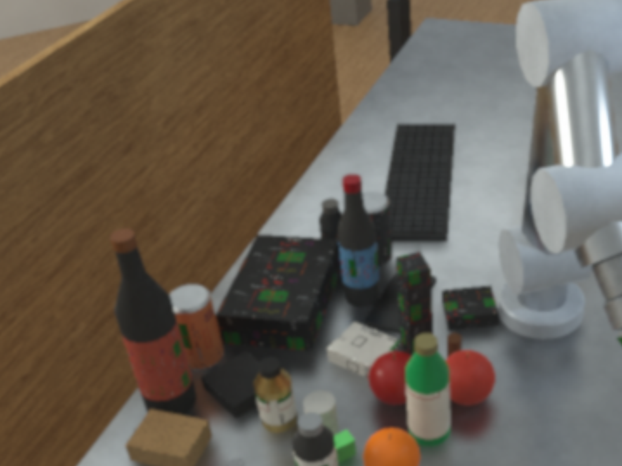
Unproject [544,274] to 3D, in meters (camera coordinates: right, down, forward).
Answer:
(0.348, 0.061, 1.253)

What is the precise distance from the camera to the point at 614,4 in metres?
1.022

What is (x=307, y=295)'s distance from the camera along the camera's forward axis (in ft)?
4.506

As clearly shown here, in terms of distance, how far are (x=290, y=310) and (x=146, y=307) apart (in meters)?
0.262

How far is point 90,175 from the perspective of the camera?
1.646 metres

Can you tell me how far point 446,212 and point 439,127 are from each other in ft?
1.089

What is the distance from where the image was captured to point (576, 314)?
1.304 m

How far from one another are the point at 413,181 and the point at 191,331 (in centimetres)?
61.1

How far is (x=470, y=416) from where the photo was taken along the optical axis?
1.201m

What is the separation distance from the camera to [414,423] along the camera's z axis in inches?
45.34

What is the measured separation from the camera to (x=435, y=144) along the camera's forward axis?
71.56 inches

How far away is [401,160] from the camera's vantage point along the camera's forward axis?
1.778 metres

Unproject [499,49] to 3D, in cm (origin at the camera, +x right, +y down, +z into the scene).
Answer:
(49.2, -47.9, 222.9)

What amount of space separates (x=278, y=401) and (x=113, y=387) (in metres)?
0.718

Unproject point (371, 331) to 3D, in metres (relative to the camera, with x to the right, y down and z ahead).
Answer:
(0.094, 0.154, 1.334)

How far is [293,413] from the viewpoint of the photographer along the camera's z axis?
1.218m

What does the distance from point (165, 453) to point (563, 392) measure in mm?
568
